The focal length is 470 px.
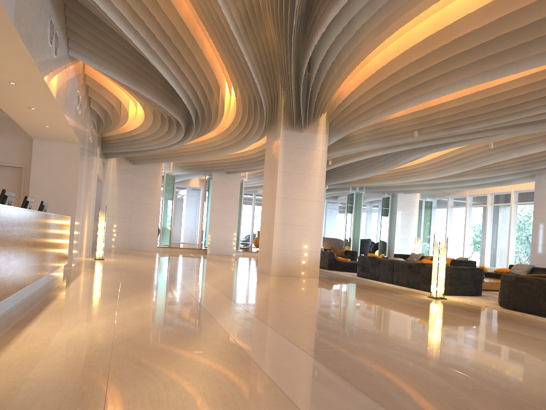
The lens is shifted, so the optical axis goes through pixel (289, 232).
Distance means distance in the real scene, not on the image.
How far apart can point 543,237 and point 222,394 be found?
1499 cm

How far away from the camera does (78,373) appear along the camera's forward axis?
2.93 meters

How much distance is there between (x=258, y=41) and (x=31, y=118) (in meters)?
3.99

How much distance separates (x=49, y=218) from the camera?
22.0 feet

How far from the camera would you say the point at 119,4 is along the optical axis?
19.1 feet

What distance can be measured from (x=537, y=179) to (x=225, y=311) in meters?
13.5

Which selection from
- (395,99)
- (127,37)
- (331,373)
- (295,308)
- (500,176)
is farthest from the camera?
(500,176)

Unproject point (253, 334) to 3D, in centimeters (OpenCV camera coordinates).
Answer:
(-34, 96, 443)

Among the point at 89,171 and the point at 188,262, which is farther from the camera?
the point at 188,262

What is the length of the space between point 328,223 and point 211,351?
88.8ft

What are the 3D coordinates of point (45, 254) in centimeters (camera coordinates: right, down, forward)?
(-337, 30, 652)

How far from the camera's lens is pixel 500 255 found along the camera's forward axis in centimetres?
2030

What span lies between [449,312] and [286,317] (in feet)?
9.06

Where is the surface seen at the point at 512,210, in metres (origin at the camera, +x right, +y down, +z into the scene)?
(9.22, -0.90, 19.57)

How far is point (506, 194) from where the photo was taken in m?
20.2

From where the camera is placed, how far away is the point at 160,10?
651 centimetres

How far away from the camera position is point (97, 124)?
13918 mm

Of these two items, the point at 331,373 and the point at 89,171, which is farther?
the point at 89,171

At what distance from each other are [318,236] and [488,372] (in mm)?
8156

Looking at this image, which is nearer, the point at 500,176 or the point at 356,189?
the point at 500,176

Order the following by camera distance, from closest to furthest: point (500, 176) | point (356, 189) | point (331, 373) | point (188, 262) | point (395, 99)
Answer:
point (331, 373) → point (395, 99) → point (188, 262) → point (500, 176) → point (356, 189)

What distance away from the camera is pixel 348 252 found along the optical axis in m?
19.2

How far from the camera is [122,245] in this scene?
19.6 metres
